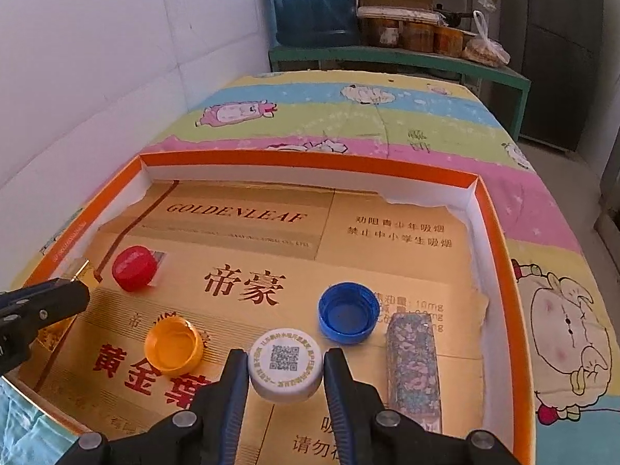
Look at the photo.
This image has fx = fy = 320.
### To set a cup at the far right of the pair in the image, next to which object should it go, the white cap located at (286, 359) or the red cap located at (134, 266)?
the white cap

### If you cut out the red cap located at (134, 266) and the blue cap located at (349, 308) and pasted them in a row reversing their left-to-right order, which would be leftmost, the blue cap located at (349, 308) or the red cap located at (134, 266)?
the blue cap

